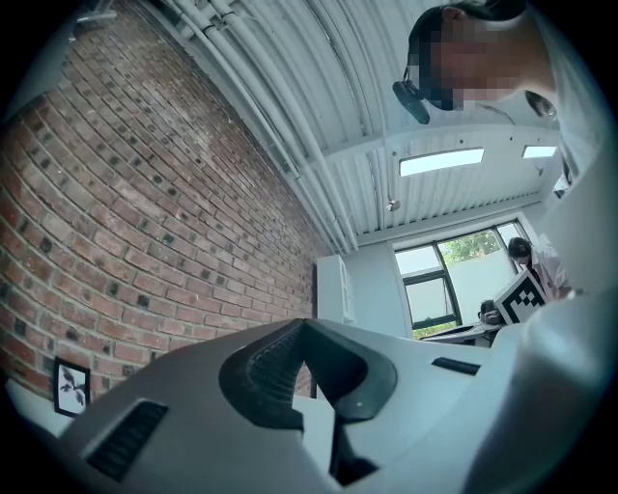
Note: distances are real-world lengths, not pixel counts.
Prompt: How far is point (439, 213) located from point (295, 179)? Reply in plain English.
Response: Point (295, 179) lies at a distance from point (439, 213) of about 287.6 centimetres.

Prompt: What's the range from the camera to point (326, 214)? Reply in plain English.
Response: Point (326, 214) appears at a camera distance of 190.0 centimetres.

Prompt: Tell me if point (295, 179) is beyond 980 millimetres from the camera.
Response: Yes

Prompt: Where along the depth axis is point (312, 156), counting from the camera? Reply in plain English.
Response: The range from the camera to point (312, 156) is 154.7 centimetres.

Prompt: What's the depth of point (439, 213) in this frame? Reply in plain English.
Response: Relative to the camera, point (439, 213) sits at a depth of 227.8 centimetres.

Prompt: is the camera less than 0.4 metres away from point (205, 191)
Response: No

